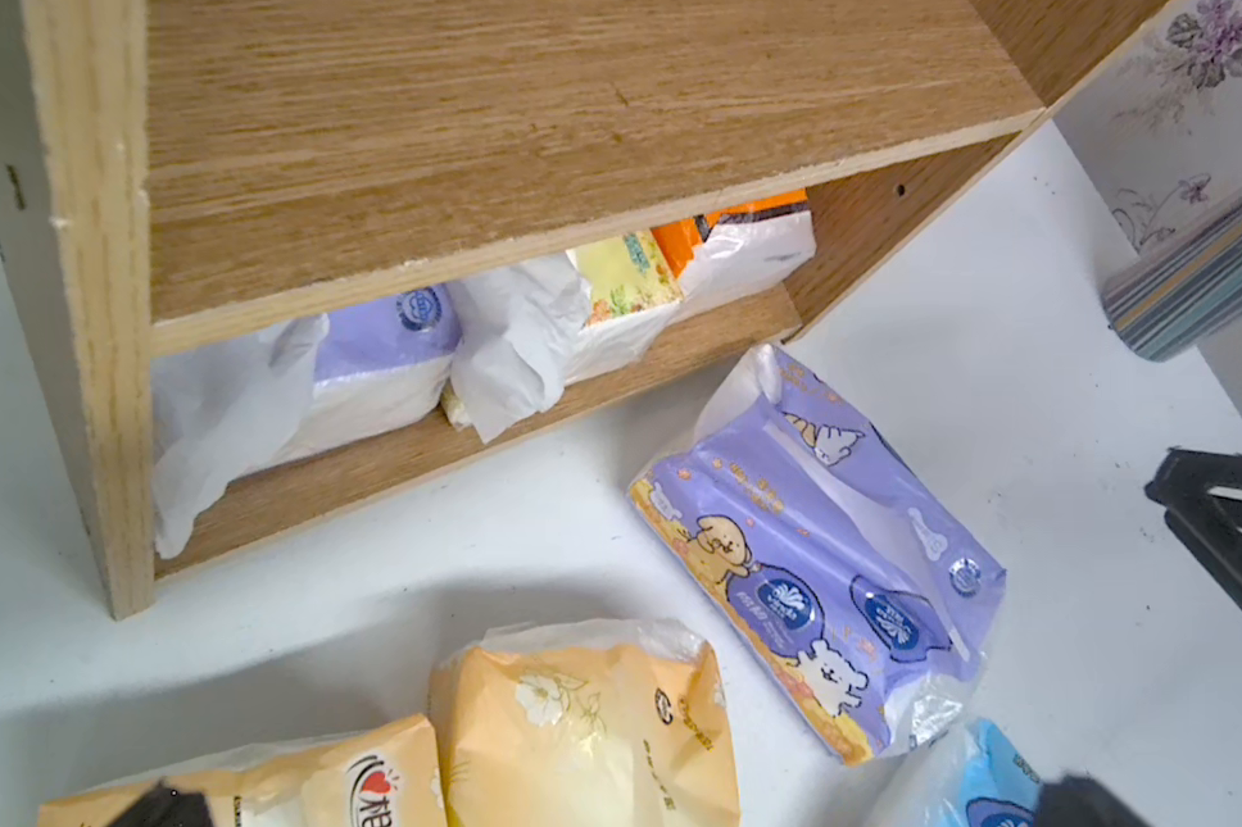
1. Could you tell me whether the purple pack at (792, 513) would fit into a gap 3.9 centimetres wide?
No.
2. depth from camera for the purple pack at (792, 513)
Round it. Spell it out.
Thirty-four centimetres.
